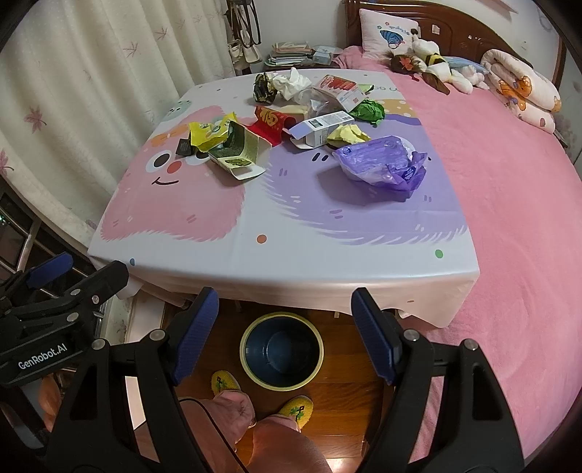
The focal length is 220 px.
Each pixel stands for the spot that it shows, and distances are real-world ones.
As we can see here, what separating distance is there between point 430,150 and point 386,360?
1.295ft

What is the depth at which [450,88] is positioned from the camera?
0.765 m

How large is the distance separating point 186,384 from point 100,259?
28.99 inches

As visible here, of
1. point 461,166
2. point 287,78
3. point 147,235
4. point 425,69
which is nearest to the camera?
point 147,235

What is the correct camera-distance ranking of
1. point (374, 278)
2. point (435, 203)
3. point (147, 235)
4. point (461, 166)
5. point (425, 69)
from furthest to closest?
point (425, 69), point (461, 166), point (147, 235), point (435, 203), point (374, 278)

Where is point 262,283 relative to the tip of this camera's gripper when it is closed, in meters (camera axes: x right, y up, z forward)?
(-0.029, -0.029, 0.129)

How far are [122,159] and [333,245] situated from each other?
58.9 centimetres

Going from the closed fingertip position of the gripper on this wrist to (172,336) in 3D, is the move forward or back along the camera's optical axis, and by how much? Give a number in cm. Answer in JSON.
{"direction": "back", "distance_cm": 5.4}

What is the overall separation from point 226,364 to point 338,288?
76.5cm

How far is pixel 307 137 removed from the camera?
13.29 inches

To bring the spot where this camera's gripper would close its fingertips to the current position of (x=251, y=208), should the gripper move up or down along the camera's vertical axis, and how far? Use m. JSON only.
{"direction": "up", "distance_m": 0.064}

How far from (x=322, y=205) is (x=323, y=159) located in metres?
0.090

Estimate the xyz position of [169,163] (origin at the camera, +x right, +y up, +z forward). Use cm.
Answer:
(-24.0, 13.4, 40.1)

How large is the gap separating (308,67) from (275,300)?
1.306 meters

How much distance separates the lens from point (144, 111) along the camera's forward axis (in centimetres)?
49.9

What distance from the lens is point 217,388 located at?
65.6cm

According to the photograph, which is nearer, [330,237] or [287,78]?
[330,237]

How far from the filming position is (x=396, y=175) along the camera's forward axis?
245mm

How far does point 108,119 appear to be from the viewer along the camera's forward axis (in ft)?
1.303

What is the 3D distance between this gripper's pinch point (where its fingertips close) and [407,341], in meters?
0.076

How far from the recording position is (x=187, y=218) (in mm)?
317

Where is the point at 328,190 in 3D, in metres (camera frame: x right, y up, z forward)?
(0.059, 0.054, 0.307)

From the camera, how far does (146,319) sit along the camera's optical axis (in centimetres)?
70.4

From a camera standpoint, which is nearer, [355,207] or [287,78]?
[355,207]

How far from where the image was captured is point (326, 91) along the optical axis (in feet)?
1.243

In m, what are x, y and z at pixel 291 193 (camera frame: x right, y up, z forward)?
(0.007, 0.049, 0.313)
